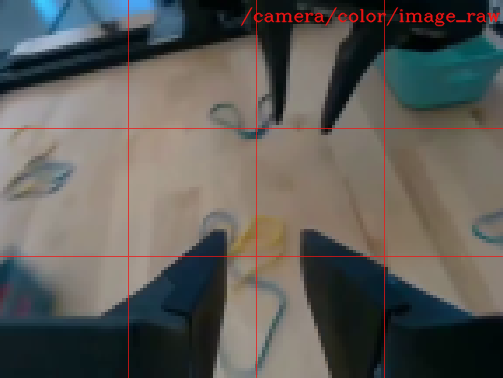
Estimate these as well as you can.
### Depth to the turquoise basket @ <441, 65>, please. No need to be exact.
0.31 metres

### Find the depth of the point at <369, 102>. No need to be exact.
0.38 metres

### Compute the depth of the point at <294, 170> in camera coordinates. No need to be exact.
0.34 metres

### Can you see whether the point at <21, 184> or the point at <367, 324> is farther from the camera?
the point at <21, 184>

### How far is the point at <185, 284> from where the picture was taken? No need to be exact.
0.07 metres

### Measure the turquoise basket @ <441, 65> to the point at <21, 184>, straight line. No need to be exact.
0.47 metres

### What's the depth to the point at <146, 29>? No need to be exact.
0.55 metres

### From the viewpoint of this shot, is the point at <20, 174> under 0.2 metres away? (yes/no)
no

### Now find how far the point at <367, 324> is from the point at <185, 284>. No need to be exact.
0.04 metres

